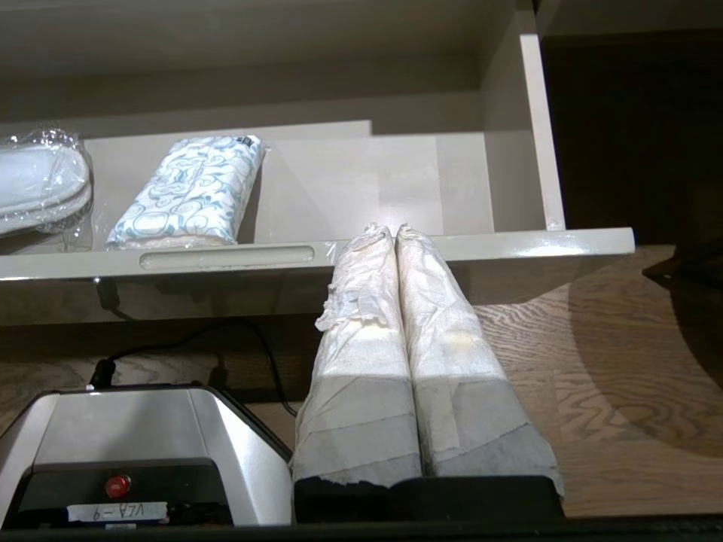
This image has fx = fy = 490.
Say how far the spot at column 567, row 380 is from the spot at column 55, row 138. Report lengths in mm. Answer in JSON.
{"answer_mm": 868}
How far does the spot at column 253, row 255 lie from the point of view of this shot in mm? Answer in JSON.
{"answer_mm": 334}
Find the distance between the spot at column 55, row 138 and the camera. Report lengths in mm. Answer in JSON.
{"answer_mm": 564}
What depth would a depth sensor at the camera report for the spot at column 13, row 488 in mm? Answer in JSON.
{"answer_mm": 615}
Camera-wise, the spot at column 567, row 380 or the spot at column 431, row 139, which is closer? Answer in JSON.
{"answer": "spot at column 431, row 139"}
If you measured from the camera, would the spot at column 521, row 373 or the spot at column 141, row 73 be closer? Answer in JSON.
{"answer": "spot at column 141, row 73"}
